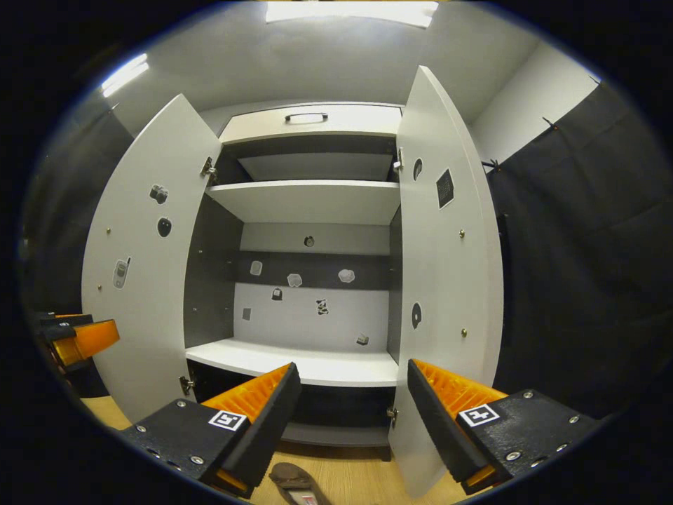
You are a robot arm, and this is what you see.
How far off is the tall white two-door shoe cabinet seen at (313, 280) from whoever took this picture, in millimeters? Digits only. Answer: 680
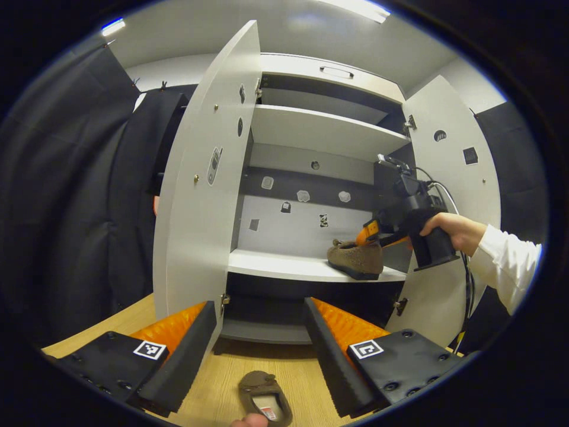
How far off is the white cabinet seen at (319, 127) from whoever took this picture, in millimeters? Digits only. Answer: 566
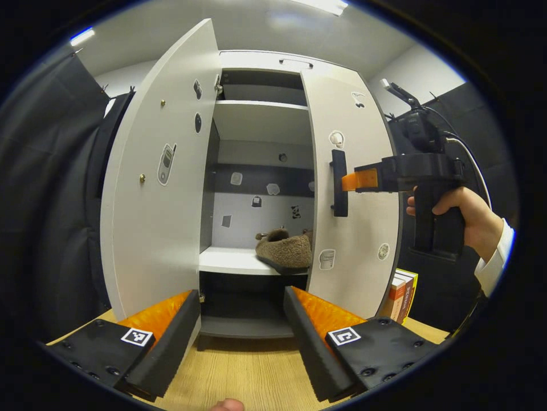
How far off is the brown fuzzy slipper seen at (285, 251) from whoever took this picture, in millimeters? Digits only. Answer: 340
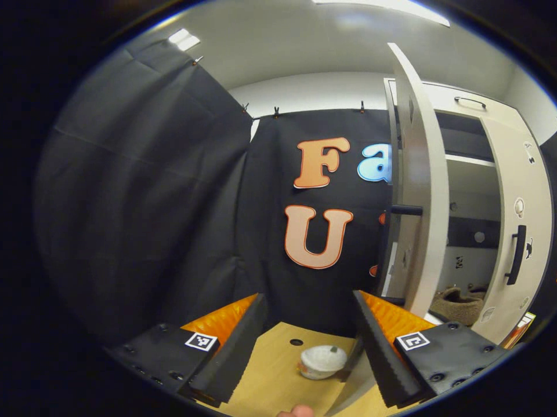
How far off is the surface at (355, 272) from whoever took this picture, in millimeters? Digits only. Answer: 760
